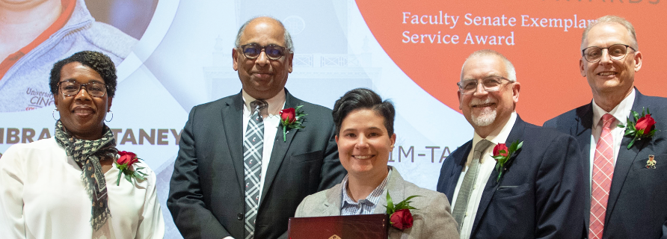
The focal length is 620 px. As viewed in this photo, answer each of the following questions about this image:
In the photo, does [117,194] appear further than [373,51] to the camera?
No

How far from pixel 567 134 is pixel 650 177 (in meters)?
0.43

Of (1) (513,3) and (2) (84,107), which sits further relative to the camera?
(1) (513,3)

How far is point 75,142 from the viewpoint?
99.0 inches

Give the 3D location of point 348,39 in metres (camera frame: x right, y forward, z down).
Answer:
(0.10, 4.13, -0.53)

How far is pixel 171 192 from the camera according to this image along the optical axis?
2.77 m

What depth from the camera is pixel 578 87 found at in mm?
4039

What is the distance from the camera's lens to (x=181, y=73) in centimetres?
412

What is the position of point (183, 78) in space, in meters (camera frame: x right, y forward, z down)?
(-0.97, 4.12, -0.26)

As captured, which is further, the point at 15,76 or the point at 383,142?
the point at 15,76

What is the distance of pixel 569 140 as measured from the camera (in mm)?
2388

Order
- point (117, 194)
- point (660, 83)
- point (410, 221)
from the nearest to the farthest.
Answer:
point (410, 221)
point (117, 194)
point (660, 83)

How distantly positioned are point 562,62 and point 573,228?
2.06 metres

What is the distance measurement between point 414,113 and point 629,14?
160 cm

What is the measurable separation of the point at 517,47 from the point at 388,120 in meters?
2.23

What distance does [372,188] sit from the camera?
216 cm

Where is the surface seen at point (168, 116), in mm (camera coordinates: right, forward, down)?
(-1067, 4100, -16)

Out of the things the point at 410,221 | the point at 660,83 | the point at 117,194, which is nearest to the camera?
the point at 410,221

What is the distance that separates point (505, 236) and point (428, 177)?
68.2 inches

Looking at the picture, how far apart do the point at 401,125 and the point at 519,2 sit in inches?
45.8

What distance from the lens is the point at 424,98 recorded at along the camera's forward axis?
160 inches

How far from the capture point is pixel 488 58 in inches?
99.6

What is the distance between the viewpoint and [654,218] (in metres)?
2.47
